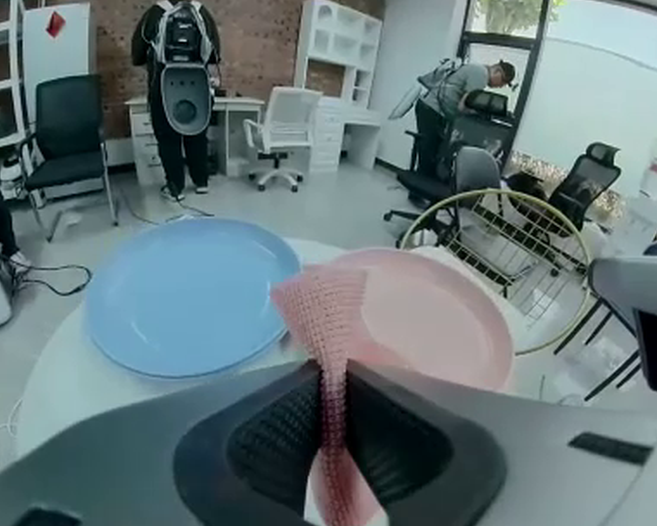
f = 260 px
Is point (457, 161) farther from the camera than point (172, 282), or is it the other way around?
A) point (457, 161)
B) point (172, 282)

A) point (457, 161)

point (339, 260) or point (369, 26) nearer to camera
A) point (369, 26)
B) point (339, 260)

B) point (339, 260)

Is point (331, 96) at less than 4.2 metres from the camera?
A) Yes
B) No

A) Yes

how far away is point (453, 16) from the camera in this shot
A) 1.92 metres
B) 1.34 metres
C) 0.94 metres

A) 1.92 metres

Distance of point (277, 57) from the lens?
A) 4.12 metres
B) 2.31 metres

B) 2.31 metres

What distance separates point (339, 260) from point (453, 16)?
A) 14.40 metres
B) 6.89 metres
C) 1.58 metres
D) 3.30 metres

D) 3.30 metres

